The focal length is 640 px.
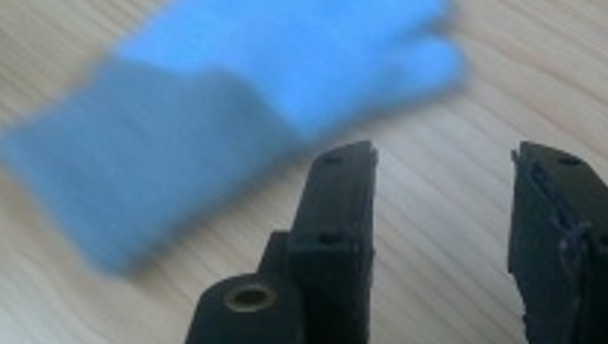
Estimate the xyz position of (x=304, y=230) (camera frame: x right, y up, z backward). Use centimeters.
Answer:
(0.0, -0.7, -7.8)

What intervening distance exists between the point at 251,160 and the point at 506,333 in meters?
0.078

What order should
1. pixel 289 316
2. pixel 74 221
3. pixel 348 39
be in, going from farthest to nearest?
pixel 348 39 → pixel 74 221 → pixel 289 316

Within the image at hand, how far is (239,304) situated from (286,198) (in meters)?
0.105

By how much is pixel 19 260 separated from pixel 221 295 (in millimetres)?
127

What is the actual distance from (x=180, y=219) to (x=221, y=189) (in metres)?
0.012

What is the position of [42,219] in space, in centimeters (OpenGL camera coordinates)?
(-7.1, -1.3, -18.6)

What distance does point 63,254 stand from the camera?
180mm

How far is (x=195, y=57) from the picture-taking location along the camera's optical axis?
189mm

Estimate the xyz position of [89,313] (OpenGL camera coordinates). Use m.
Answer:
(-0.054, -0.036, -0.171)

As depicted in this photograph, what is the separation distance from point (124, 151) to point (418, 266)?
8.1 centimetres

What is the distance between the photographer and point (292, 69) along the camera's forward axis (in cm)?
18.1

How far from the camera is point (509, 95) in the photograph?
182 mm

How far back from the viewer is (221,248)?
173 mm

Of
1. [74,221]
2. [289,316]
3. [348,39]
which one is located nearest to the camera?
[289,316]

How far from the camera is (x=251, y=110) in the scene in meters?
0.175

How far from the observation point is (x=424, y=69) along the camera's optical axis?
18.1 cm

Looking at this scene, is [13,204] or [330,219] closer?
[330,219]

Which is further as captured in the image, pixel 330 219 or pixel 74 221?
pixel 74 221

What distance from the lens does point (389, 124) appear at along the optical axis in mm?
183

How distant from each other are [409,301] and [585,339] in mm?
89

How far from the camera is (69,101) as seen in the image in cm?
18.4
